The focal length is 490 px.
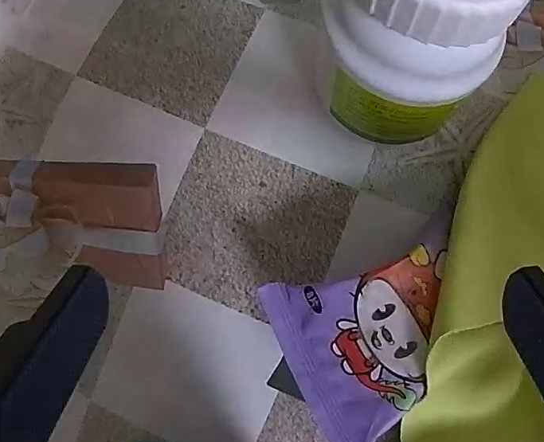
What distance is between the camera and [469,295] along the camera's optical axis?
138mm

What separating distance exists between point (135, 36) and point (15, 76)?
63 mm

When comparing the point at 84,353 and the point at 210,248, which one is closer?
the point at 84,353

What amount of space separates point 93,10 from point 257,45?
0.274 ft

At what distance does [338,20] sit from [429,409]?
0.126 m

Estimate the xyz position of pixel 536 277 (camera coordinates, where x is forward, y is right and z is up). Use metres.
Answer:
(0.100, 0.060, -0.015)

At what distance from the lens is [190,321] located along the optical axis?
185mm

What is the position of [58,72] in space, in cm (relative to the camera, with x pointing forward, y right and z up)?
(20.3, -9.9, 6.5)

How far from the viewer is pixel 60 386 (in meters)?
0.090

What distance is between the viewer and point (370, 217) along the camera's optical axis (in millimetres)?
188

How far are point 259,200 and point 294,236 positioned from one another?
2.0 cm

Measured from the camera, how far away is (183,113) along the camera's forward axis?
0.197 m

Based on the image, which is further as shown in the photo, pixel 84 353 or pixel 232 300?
pixel 232 300

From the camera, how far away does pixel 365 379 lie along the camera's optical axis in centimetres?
14.1

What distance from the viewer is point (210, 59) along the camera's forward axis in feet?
0.655

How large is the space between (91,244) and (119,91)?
66mm

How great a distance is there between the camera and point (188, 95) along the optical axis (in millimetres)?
198

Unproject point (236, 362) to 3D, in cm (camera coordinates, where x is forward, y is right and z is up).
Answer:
(18.2, -1.4, -5.5)

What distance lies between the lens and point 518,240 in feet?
0.523

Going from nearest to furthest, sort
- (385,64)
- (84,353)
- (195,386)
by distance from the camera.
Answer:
1. (84,353)
2. (385,64)
3. (195,386)

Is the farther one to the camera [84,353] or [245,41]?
[245,41]

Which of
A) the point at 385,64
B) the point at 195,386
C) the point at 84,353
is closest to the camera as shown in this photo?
the point at 84,353

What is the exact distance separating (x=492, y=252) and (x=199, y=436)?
0.128m
